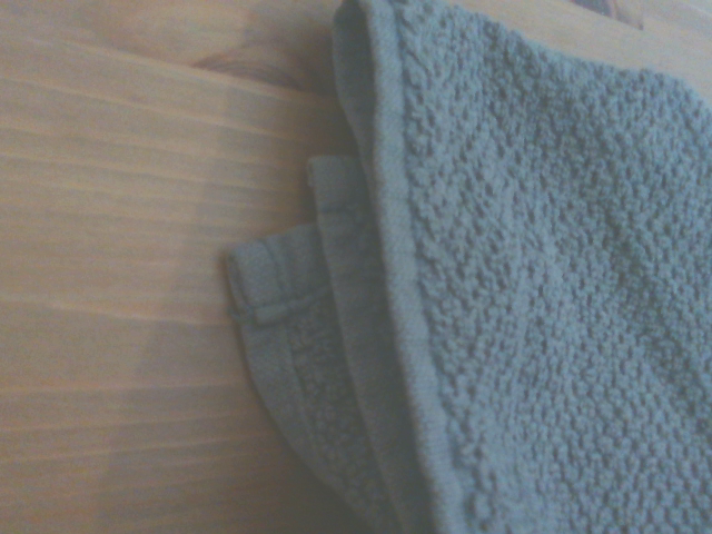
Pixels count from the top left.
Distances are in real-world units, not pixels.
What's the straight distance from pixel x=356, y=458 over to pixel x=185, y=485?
about 3.1 centimetres
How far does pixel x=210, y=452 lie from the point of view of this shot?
about 12.4 centimetres
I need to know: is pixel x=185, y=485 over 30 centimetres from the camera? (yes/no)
no
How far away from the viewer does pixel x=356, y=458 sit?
about 12.2 centimetres
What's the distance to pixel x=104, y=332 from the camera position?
about 11.7 centimetres
